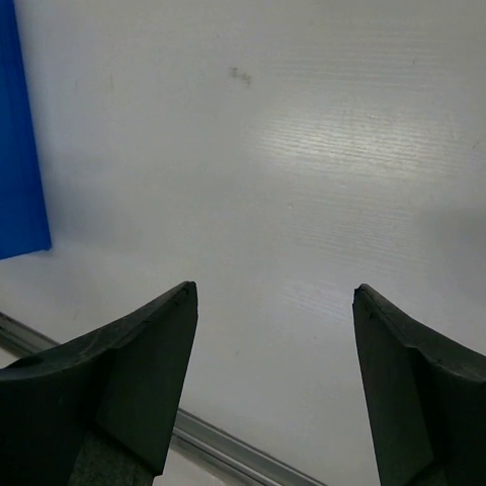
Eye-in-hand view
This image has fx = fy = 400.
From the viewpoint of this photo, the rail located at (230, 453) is 46.3cm away.
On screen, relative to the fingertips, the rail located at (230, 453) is lower.
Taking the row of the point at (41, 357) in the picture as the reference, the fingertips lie above it.
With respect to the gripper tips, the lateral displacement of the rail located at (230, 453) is 6.4cm left.
